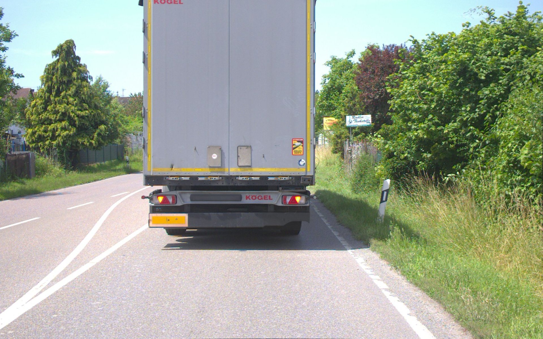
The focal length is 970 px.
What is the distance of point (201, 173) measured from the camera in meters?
14.0

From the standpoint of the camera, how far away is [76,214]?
2237 centimetres

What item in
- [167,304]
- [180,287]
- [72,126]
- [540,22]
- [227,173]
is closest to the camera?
[167,304]

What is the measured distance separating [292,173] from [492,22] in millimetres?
8387

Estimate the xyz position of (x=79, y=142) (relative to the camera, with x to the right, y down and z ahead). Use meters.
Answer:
(-10.66, -1.32, 54.25)

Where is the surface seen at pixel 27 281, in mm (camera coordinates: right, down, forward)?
(-2774, 1315, 11097)

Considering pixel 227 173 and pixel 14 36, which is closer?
pixel 227 173

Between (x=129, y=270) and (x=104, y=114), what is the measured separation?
1750 inches

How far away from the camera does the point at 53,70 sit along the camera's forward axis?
5585 cm

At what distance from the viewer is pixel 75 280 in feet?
36.6

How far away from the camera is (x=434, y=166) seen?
23.3 m

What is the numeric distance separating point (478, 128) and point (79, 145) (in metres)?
38.4

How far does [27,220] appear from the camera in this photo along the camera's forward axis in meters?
20.4

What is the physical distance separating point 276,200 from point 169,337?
6.47 m

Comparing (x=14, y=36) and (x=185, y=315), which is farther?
(x=14, y=36)

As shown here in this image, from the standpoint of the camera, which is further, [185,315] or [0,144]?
[0,144]

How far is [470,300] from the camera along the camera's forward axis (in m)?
8.85

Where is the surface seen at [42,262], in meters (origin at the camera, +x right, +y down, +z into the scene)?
(-3.02, 1.28, 12.91)

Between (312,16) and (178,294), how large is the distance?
510 cm

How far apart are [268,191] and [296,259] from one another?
4.14 metres

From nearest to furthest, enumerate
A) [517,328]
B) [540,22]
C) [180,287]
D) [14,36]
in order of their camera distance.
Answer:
[517,328]
[180,287]
[540,22]
[14,36]

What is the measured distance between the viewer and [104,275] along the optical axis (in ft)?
38.4

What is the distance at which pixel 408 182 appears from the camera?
79.8ft
